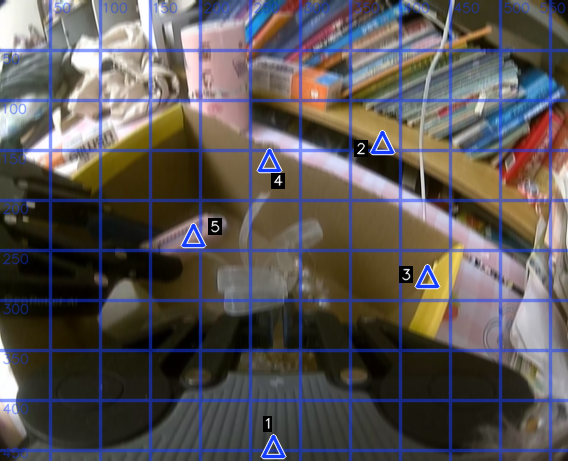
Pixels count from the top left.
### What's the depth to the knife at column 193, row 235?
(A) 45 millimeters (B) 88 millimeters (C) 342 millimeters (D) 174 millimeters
(D)

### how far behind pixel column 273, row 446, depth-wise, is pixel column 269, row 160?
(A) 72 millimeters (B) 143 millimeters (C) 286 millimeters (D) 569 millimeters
(B)

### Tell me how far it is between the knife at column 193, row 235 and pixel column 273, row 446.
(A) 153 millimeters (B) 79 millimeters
(A)

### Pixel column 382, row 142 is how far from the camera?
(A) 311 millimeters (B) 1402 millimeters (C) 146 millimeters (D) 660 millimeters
(A)

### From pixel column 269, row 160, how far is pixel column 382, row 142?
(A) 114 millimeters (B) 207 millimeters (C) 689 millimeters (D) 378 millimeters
(B)

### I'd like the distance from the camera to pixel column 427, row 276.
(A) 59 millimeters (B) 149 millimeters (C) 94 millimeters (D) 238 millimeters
(B)

